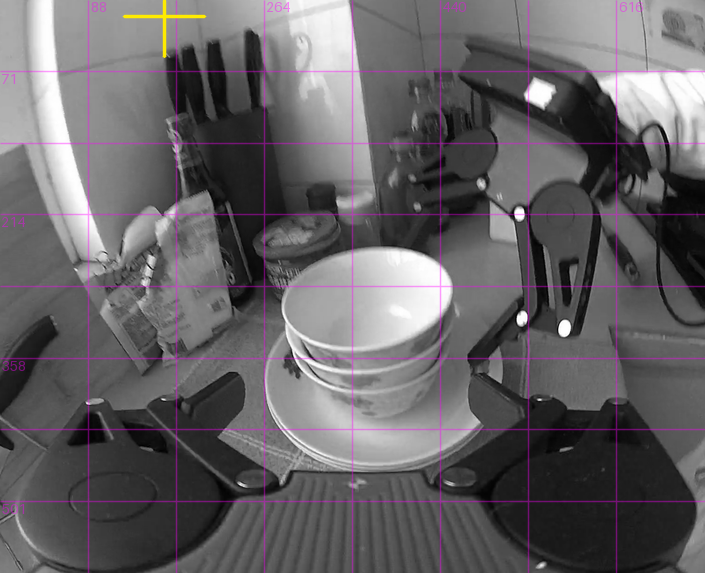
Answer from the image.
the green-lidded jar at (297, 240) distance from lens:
38.5 cm
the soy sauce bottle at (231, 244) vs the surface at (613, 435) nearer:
The surface at (613, 435)
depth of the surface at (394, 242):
46.5 cm
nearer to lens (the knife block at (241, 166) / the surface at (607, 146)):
The surface at (607, 146)
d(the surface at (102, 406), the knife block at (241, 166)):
38.7 cm
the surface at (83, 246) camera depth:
37.0 cm
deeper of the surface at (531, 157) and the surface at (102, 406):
The surface at (531, 157)
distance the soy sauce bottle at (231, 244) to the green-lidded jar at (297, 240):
8.2 cm
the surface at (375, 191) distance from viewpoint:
45.3 cm
